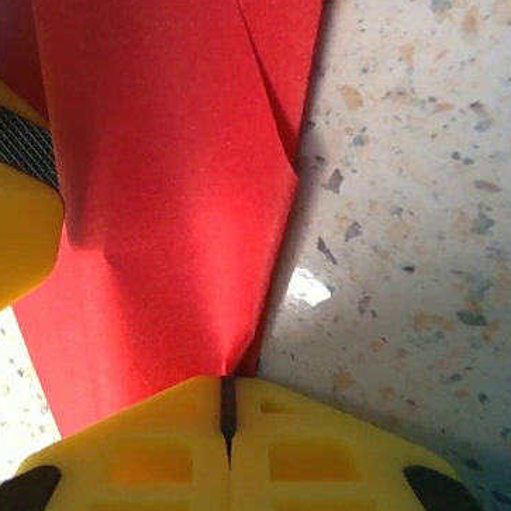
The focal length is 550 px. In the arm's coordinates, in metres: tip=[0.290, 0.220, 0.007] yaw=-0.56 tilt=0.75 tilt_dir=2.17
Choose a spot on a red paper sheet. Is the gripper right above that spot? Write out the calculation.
Red paper sheet: pixel (175, 44)
Where the gripper would land: (241, 402)
Gap right in the picture ≈ -0.009 m
Gap up in the picture ≈ 0.061 m
Picture right, in the arm's axes = (cos(yaw), sin(yaw)) = (cos(-0.56), sin(-0.56)) = (0.847, -0.531)
Picture up, in the arm's axes = (-sin(yaw), cos(yaw)) = (0.531, 0.847)
Move = gap right * picture right + gap up * picture up = -0.009 * (0.847, -0.531) + 0.061 * (0.531, 0.847) = (0.025, 0.056) m
Goal = tip + move = (0.290, 0.220) + (0.025, 0.056) = (0.315, 0.276) m
Length of the move = sqrt(0.025^2 + 0.056^2) = 0.061 m
Lined up (within 0.02 m)? 0.061 >= 0.02, so no
